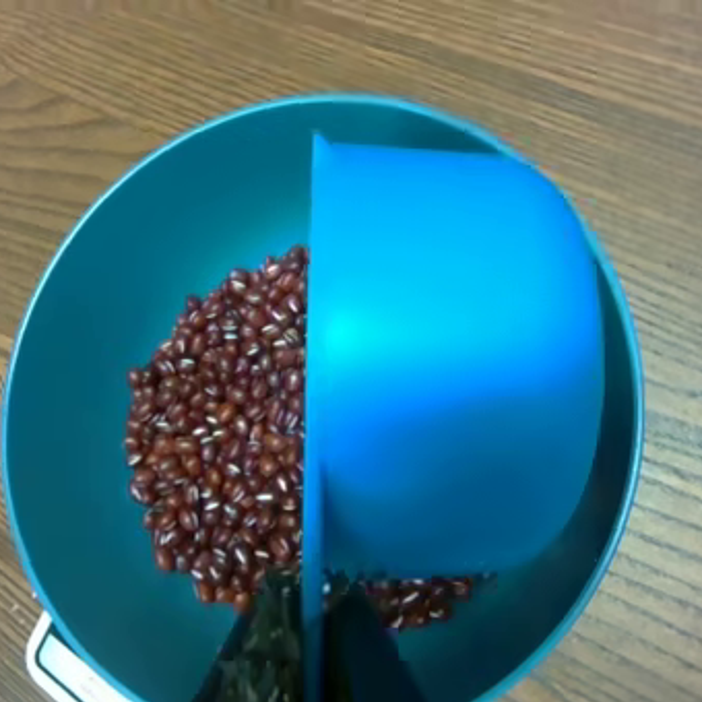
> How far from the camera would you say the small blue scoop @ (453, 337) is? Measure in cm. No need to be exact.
Roughly 10 centimetres.
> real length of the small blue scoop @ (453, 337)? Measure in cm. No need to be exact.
About 7 centimetres.
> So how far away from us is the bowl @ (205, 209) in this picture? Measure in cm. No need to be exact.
That's 21 centimetres.
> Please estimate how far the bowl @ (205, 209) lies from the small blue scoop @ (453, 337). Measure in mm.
About 136 millimetres.
